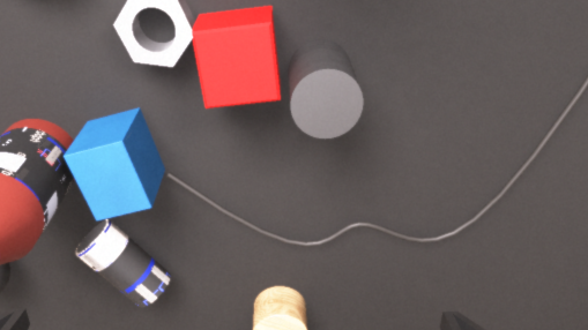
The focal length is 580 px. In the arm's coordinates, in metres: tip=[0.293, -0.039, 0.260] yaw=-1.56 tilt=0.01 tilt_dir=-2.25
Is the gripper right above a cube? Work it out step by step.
Cube: pixel (237, 57)
Going straight down, the gripper lands at: (256, 62)
Error right in the image ~ -0.010 m
Error up in the image ~ 0.003 m
Image right, in the arm's axes = (cos(yaw), sin(yaw)) = (cos(-1.56), sin(-1.56)) = (0.011, -1.000)
Image up, in the arm's axes = (-sin(yaw), cos(yaw)) = (1.000, 0.011)
Move = error right * image right + error up * image up = -0.010 * (0.011, -1.000) + 0.003 * (1.000, 0.011) = (0.003, 0.010) m
Target = tip + move = (0.293, -0.039) + (0.003, 0.010) = (0.296, -0.029) m
Distance to move = sqrt(0.003**2 + 0.010**2) = 0.010 m
Lined up (within 0.02 m)? 0.010 < 0.02, so yes
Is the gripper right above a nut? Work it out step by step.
Nut: pixel (140, 39)
Going straight down, the gripper lands at: (256, 62)
Error right in the image ~ -0.068 m
Error up in the image ~ 0.005 m
Image right, in the arm's axes = (cos(yaw), sin(yaw)) = (cos(-1.56), sin(-1.56)) = (0.011, -1.000)
Image up, in the arm's axes = (-sin(yaw), cos(yaw)) = (1.000, 0.011)
Move = error right * image right + error up * image up = -0.068 * (0.011, -1.000) + 0.005 * (1.000, 0.011) = (0.004, 0.068) m
Target = tip + move = (0.293, -0.039) + (0.004, 0.068) = (0.297, 0.029) m
Distance to move = sqrt(0.004**2 + 0.068**2) = 0.068 m
Lined up (within 0.02 m)? 0.068 >= 0.02, so no
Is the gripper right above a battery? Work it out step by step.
Battery: pixel (124, 263)
Going straight down, the gripper lands at: (256, 62)
Error right in the image ~ -0.094 m
Error up in the image ~ -0.142 m
Image right, in the arm's axes = (cos(yaw), sin(yaw)) = (cos(-1.56), sin(-1.56)) = (0.011, -1.000)
Image up, in the arm's axes = (-sin(yaw), cos(yaw)) = (1.000, 0.011)
Move = error right * image right + error up * image up = -0.094 * (0.011, -1.000) + (-0.142) * (1.000, 0.011) = (-0.143, 0.092) m
Target = tip + move = (0.293, -0.039) + (-0.143, 0.092) = (0.150, 0.053) m
Distance to move = sqrt((-0.143)**2 + 0.092**2) = 0.170 m
Lined up (within 0.02 m)? 0.170 >= 0.02, so no
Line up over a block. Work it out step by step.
Block: pixel (116, 164)
Going straight down, the gripper lands at: (256, 62)
Error right in the image ~ -0.082 m
Error up in the image ~ -0.055 m
Image right, in the arm's axes = (cos(yaw), sin(yaw)) = (cos(-1.56), sin(-1.56)) = (0.011, -1.000)
Image up, in the arm's axes = (-sin(yaw), cos(yaw)) = (1.000, 0.011)
Move = error right * image right + error up * image up = -0.082 * (0.011, -1.000) + (-0.055) * (1.000, 0.011) = (-0.056, 0.081) m
Target = tip + move = (0.293, -0.039) + (-0.056, 0.081) = (0.237, 0.042) m
Distance to move = sqrt((-0.056)**2 + 0.081**2) = 0.098 m
Lined up before moving (within 0.02 m)? 0.098 >= 0.02, so no
